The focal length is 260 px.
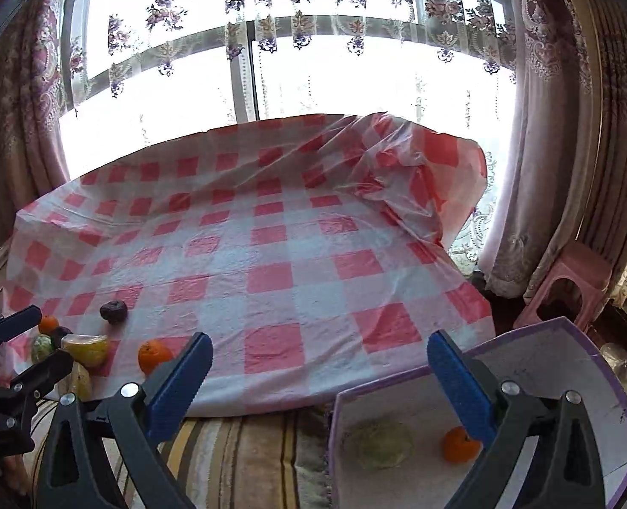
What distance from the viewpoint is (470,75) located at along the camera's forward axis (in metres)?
0.640

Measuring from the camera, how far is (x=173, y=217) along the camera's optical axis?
54.4 centimetres

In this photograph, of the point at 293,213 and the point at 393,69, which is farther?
the point at 393,69

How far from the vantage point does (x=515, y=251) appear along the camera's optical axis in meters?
0.859

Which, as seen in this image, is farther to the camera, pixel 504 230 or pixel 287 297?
pixel 504 230

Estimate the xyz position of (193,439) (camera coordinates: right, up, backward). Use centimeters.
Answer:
(-9.9, -14.8, -15.6)

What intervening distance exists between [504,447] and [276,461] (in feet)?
0.587

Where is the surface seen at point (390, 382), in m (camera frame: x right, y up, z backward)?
(0.065, -0.109, -0.197)

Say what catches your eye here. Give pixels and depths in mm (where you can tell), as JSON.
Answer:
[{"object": "orange", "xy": [460, 445], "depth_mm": 187}, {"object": "pink stool", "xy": [567, 283]}, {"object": "striped blanket", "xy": [245, 462], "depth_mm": 145}, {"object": "green fruit", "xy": [384, 443], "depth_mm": 209}]

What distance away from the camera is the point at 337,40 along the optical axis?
0.569 m

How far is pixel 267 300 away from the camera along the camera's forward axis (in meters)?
0.297

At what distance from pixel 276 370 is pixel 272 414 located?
4.3cm

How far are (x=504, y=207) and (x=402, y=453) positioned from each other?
1.034m

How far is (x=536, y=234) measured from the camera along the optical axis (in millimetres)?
757

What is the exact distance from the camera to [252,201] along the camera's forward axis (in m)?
0.562

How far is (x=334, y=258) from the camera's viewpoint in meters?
0.355

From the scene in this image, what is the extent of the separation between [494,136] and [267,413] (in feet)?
3.569

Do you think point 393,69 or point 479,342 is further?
point 393,69
